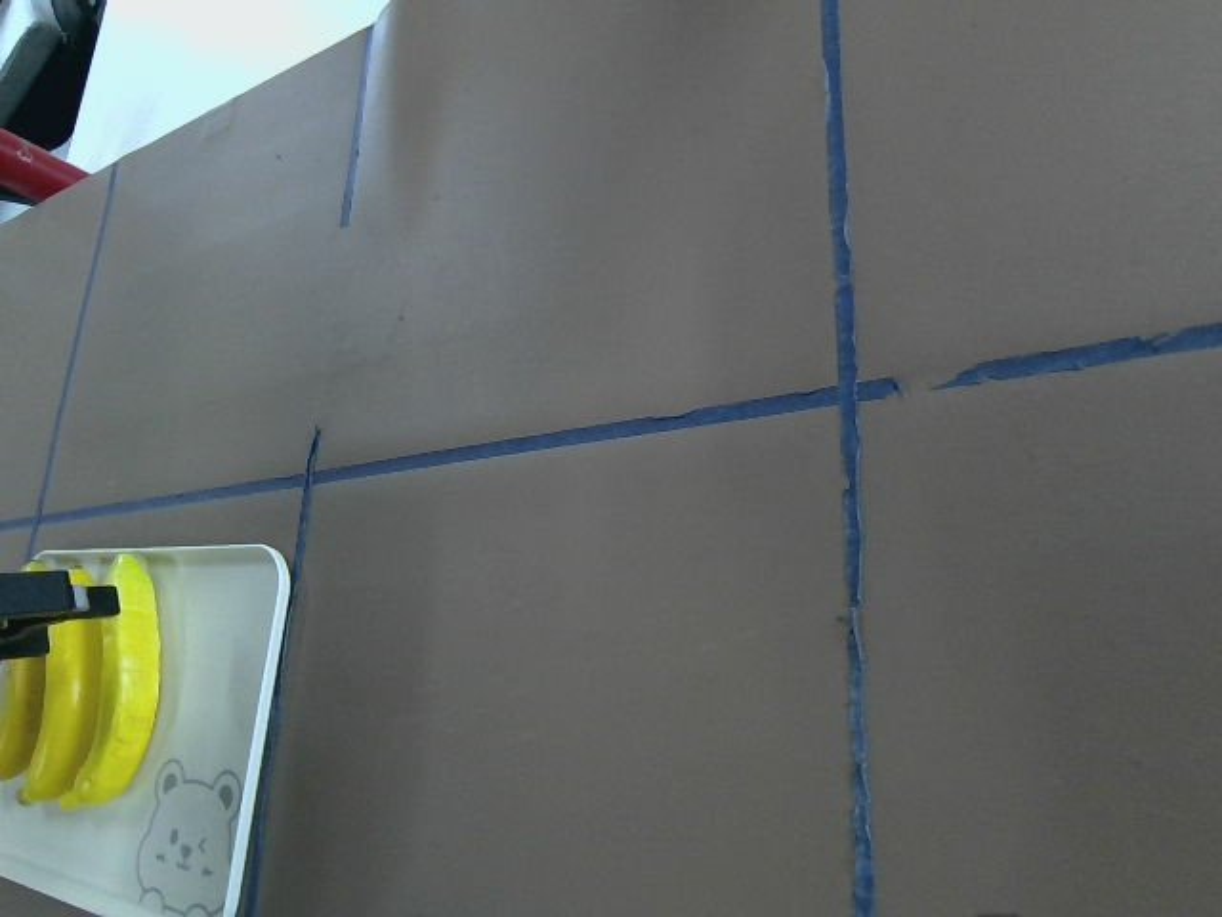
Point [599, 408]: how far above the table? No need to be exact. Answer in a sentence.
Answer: Measured up from the table, point [599, 408] is at 0.00 m.
